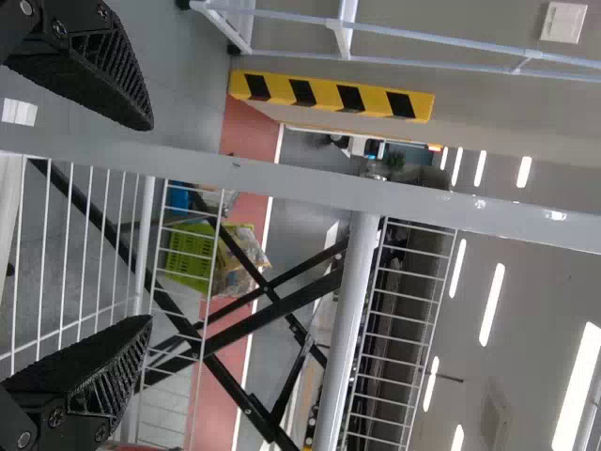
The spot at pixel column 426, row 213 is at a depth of 15.7 centimetres.
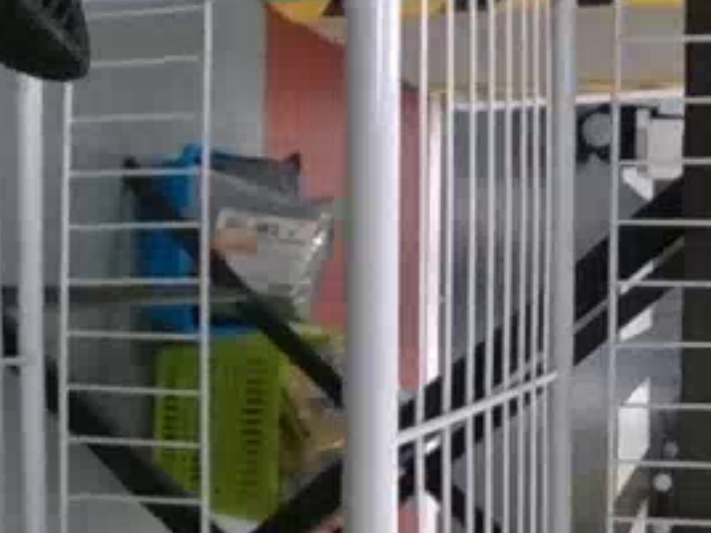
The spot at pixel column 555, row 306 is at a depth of 43.7 centimetres.
